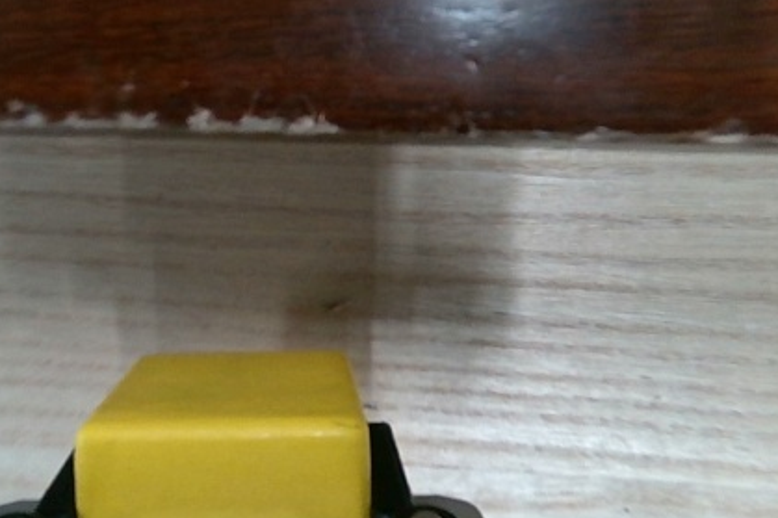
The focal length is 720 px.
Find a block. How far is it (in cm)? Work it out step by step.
Location: (225, 463)
Endpoints: (78, 494), (368, 494)
Size in pixels = 368 - 78 = 290 px
True size ≈ 4.8 cm
Depth = focal length * true size / size in pixels = 720 * 4.8 / 290 = 11.9 cm
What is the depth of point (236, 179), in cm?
19.2
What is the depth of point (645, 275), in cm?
17.8
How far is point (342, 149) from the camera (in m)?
0.19
